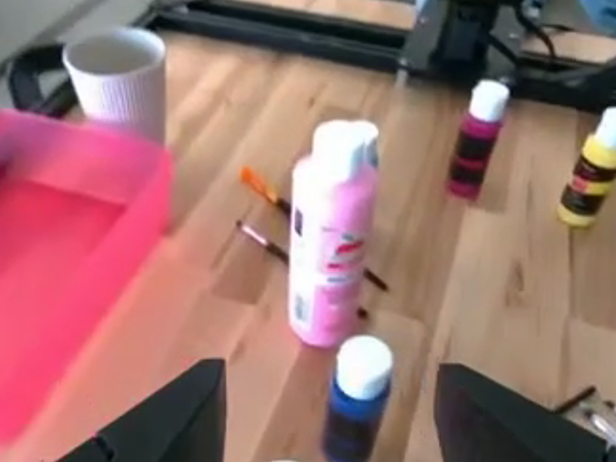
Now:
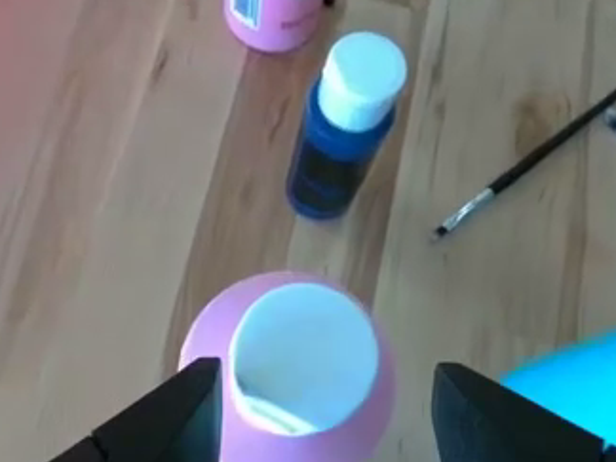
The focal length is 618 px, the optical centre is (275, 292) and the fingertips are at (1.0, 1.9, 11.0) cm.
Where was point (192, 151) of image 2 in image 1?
[253, 410]
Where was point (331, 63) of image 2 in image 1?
[342, 352]
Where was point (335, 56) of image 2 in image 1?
[345, 347]
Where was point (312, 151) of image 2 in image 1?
[335, 414]
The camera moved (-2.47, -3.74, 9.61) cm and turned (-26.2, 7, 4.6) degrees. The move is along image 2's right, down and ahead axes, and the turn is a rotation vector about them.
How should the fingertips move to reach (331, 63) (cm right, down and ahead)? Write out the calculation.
Same point in image 1: (342, 352)
Lens distortion: small
Without the rotation = (342, 352) rotated by (26.2, -7, -4.6) degrees = (260, 57)
Parallax in x = 260 - 331 = -71 px
Pixels from centre = 260 - 275 = -15 px
Depth = (focal length * move right - pixels from centre * move ahead) / parallax = (618 * (-2.47) - (-15) * 9.61) / (-71) = (-1526.46 - (-144.15)) / (-71) = -1382.31 / (-71) = 19.5 cm
Right of the camera = (x - centre x) * depth / focal length = (331 - 275) * 19.5 / 618 = 1.8 cm
Down from the camera = (y - centre y) * depth / focal length = (63 - 292) * 19.5 / 618 = -7.2 cm
From the fingertips = (right, down, depth) - fingertips = (1.8, -7.2, 19.5) - (1.0, 1.9, 11.0) = (0.8, -9.1, 8.5) cm
Is that point where the fingertips would close? no
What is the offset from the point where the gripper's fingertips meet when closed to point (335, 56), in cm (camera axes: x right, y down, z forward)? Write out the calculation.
Same point in image 1: (345, 347)
Lens distortion: small
Without the rotation = (345, 347) rotated by (26.2, -7, -4.6) degrees = (263, 51)
Parallax in x = 263 - 335 = -72 px
Pixels from centre = 263 - 275 = -12 px
Depth = (focal length * move right - pixels from centre * move ahead) / parallax = (618 * (-2.47) - (-12) * 9.61) / (-72) = (-1526.46 - (-115.32)) / (-72) = -1411.14 / (-72) = 19.6 cm
Right of the camera = (x - centre x) * depth / focal length = (335 - 275) * 19.6 / 618 = 1.9 cm
Down from the camera = (y - centre y) * depth / focal length = (56 - 292) * 19.6 / 618 = -7.5 cm
From the fingertips = (right, down, depth) - fingertips = (1.9, -7.5, 19.6) - (1.0, 1.9, 11.0) = (0.9, -9.4, 8.6) cm
Is that point where the fingertips would close? no
